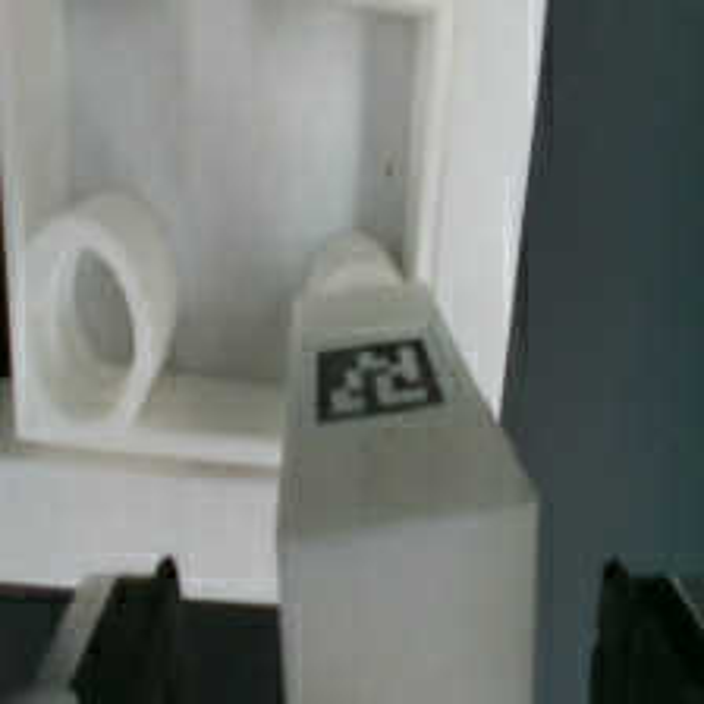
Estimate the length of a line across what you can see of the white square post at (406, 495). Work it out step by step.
Real span ~ 3.1 cm
Endpoints: (281, 495), (532, 495)
Span in pixels = 532 - 281 = 251 px
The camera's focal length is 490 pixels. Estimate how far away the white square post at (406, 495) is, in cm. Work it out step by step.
Depth = focal length * real span / span in pixels = 490 * 3.1 / 251 = 6.1 cm
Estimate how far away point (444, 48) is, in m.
0.12
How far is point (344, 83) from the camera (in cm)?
14.0
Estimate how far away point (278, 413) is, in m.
0.14
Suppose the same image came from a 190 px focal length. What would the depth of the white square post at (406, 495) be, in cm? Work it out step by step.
Depth = focal length * real span / span in pixels = 190 * 3.1 / 251 = 2.3 cm
